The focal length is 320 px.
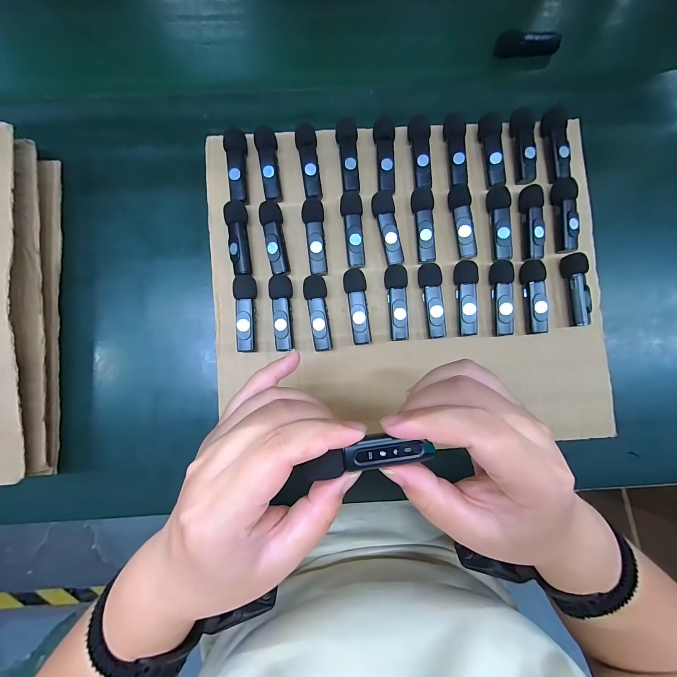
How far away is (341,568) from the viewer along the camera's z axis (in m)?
0.276

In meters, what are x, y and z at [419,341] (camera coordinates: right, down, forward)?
(0.072, 0.002, 0.283)

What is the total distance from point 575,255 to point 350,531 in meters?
0.331

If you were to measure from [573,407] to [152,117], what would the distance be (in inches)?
19.15

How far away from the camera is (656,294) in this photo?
315mm

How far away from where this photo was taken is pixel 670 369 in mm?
310

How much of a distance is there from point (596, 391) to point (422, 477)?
0.748 feet

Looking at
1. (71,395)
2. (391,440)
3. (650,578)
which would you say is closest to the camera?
(391,440)

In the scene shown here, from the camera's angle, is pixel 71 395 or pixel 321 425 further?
pixel 71 395

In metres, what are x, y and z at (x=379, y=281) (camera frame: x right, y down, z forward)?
(0.037, -0.051, 0.287)

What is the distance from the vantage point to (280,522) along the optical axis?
0.511 feet

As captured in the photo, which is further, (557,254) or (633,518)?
(633,518)

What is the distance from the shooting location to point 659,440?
30.6 cm

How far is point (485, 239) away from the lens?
28.9cm

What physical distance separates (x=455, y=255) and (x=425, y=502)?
210mm

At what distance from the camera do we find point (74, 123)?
1.016ft

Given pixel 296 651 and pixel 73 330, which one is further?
pixel 73 330

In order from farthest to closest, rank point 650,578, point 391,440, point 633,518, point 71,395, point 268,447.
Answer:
point 633,518 > point 71,395 > point 650,578 > point 391,440 > point 268,447

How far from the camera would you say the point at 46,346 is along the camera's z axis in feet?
0.935

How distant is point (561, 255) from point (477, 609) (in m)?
0.284

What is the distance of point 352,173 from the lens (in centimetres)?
27.9

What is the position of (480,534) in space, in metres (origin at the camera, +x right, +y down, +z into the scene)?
(0.070, 0.097, 0.157)

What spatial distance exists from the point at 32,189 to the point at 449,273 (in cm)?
38.0
